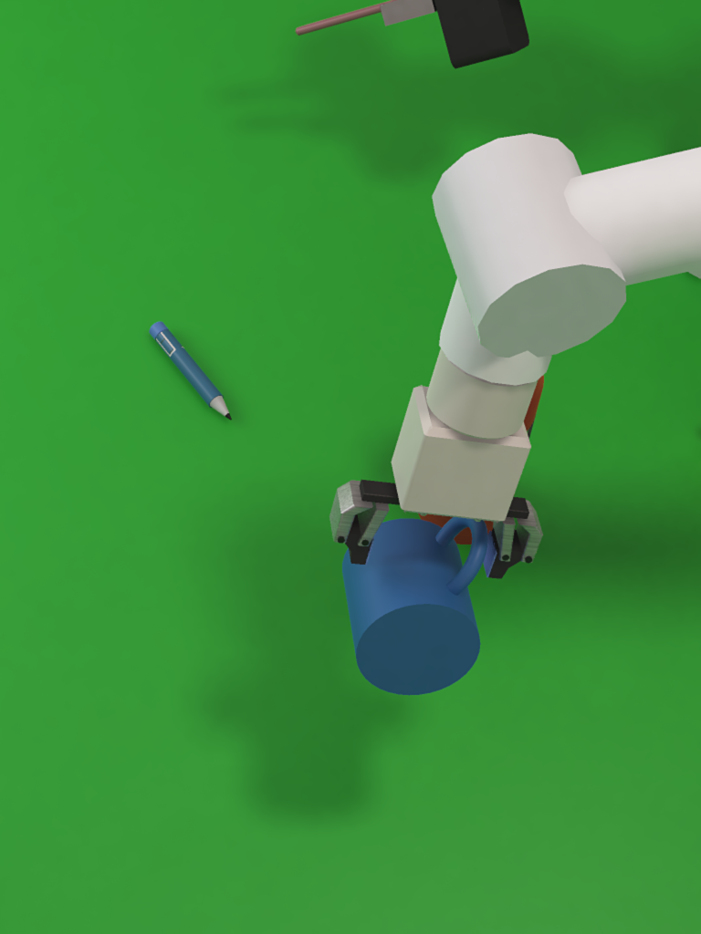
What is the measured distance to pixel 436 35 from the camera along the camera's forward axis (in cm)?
172.8

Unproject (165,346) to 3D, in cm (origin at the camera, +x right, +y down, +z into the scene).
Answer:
(-15.4, -10.1, 151.1)

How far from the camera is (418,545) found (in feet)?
3.736

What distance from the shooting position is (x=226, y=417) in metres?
1.484

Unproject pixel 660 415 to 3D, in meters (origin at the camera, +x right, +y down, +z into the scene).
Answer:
(0.260, -0.043, 1.519)

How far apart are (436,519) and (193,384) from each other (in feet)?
0.777

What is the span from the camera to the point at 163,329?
1516 mm

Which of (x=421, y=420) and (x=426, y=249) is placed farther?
(x=426, y=249)

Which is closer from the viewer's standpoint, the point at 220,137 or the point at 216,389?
the point at 216,389

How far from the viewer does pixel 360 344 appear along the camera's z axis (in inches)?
60.55

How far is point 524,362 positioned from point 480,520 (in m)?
0.124

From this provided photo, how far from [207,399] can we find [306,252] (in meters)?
0.183

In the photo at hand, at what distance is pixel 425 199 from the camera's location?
1.624 meters

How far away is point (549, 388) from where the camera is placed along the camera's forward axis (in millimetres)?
1526

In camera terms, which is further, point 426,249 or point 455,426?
point 426,249

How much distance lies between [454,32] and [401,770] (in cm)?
56.4

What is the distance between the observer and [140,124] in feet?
5.410
